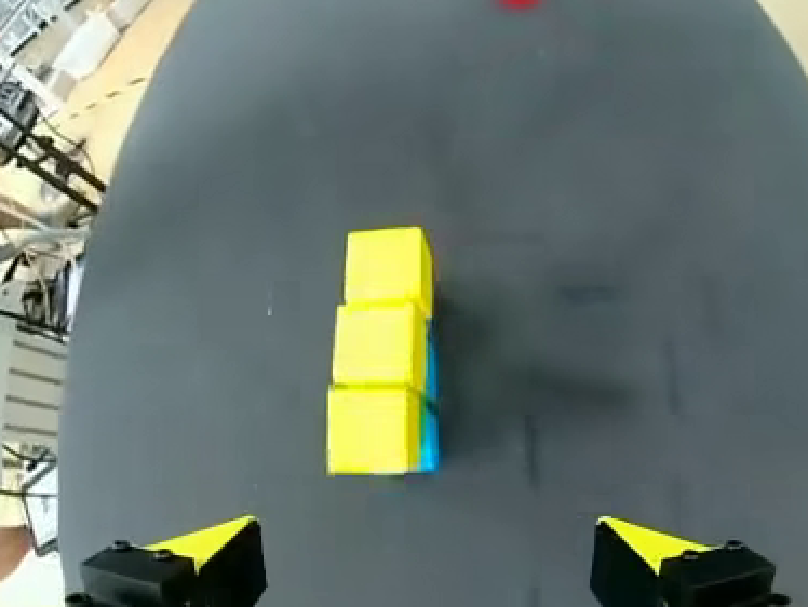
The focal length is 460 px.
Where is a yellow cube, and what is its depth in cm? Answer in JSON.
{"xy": [389, 266], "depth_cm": 17.3}
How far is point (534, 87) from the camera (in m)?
0.284
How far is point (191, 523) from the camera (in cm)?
25.7
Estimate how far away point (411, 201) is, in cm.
27.7
